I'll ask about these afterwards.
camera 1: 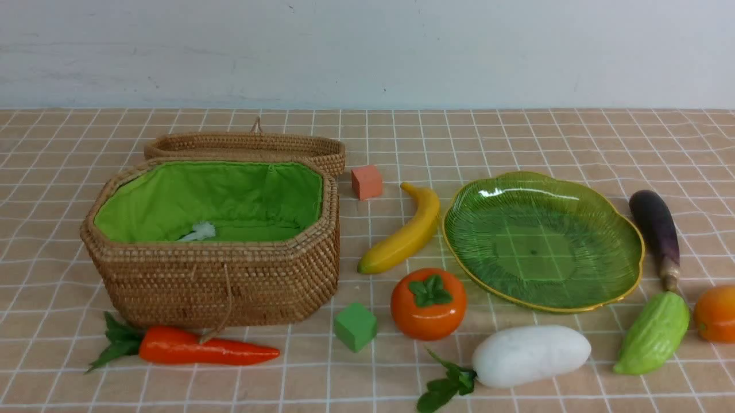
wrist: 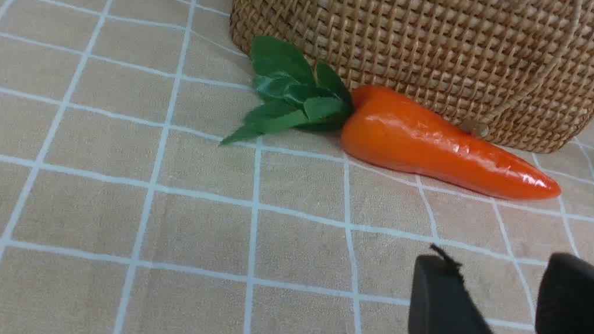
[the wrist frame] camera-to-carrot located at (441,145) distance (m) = 0.29
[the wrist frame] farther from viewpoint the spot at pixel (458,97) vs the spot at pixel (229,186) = spot at pixel (458,97)
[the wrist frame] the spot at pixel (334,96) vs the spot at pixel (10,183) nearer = spot at pixel (10,183)
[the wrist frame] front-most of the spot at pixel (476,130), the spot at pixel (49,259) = spot at pixel (49,259)
